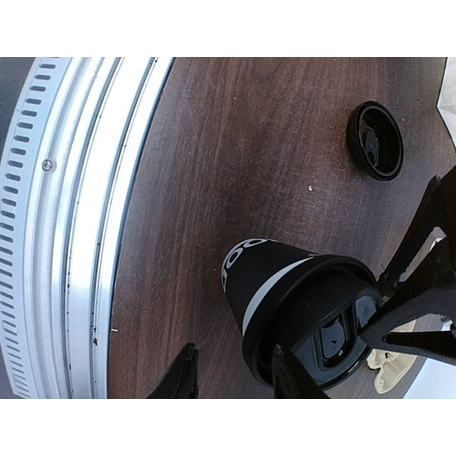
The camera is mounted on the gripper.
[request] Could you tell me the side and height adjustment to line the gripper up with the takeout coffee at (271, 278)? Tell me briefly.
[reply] Just 1.8 cm right and 1.5 cm up.
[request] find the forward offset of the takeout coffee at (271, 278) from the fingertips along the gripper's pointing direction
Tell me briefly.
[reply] Estimated 3.6 cm.
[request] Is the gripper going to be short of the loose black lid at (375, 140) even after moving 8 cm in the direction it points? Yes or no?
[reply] yes
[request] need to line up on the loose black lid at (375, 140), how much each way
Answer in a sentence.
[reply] Shift it 16.4 cm right and 8.4 cm up.
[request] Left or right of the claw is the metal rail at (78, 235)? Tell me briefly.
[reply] Confirmed: left.
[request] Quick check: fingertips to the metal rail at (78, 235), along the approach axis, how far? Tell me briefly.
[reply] About 9.1 cm.
